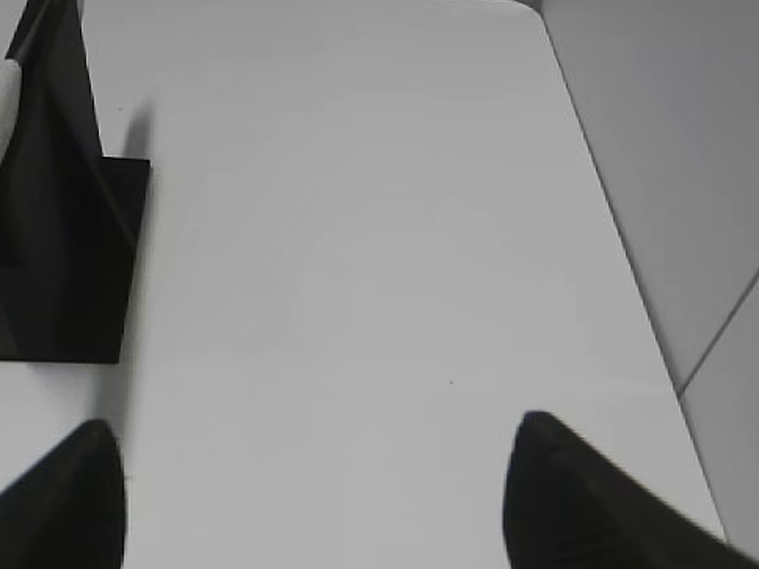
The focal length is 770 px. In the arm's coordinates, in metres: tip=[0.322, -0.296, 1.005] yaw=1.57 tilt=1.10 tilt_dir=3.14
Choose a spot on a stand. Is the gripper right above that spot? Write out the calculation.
Stand: pixel (58, 237)
Where the gripper would land: below the picture
Error right in the picture ≈ -0.127 m
Error up in the picture ≈ 0.222 m
Picture right, in the arm's axes = (cos(yaw), sin(yaw)) = (cos(1.57), sin(1.57)) = (0.001, 1.000)
Picture up, in the arm's axes = (-sin(yaw), cos(yaw)) = (-1.000, 0.001)
Move = error right × picture right + error up × picture up = -0.127 × (0.001, 1.000) + 0.222 × (-1.000, 0.001) = (-0.222, -0.127) m
Target = tip + move = (0.322, -0.296) + (-0.222, -0.127) = (0.100, -0.423) m
Length of the move = √((-0.222)² + (-0.127)²) = 0.256 m
Lined up (within 0.02 m)? 0.256 ≥ 0.02, so no
